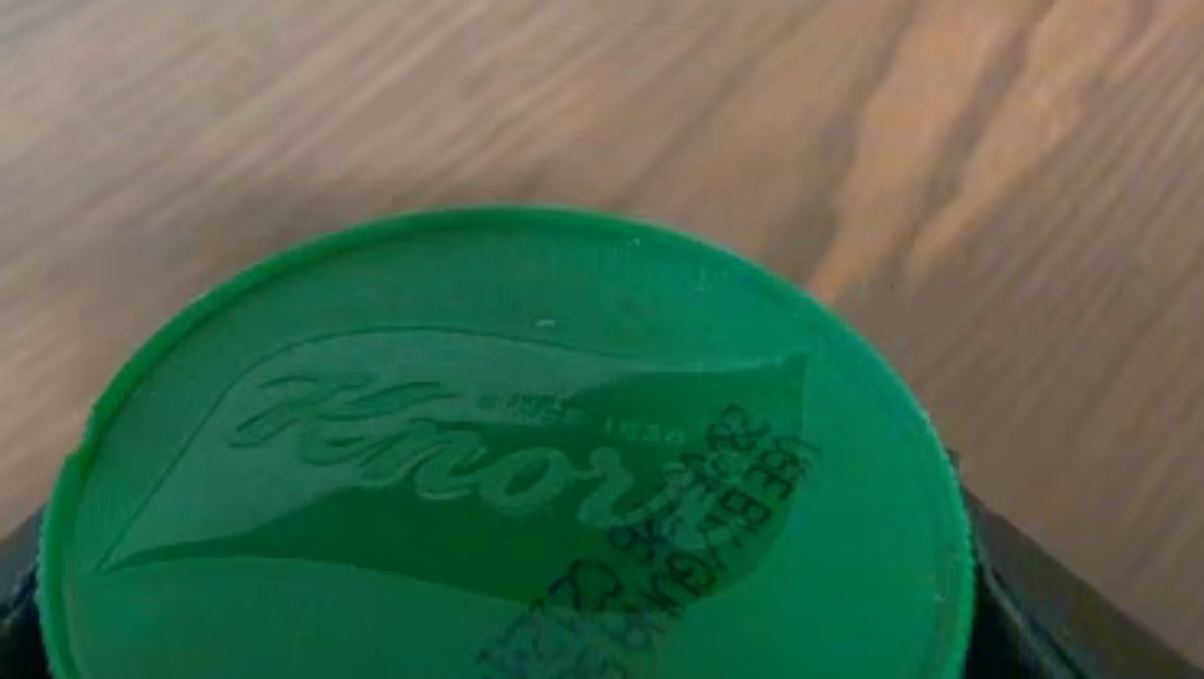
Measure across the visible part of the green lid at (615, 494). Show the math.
Real size ≈ 6.1 cm
Endpoints: (57, 494), (957, 494)
Size in the image = 957 - 57 = 900 px
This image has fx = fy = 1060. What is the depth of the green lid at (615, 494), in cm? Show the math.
Depth = focal length · real size / size in the image = 1060 · 6.1 / 900 = 7.2 cm
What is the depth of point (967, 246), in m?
0.21
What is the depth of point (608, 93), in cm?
24.6
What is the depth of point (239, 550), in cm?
6.9
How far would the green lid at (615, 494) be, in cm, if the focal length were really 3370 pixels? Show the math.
Depth = focal length · real size / size in the image = 3370 · 6.1 / 900 = 22.8 cm
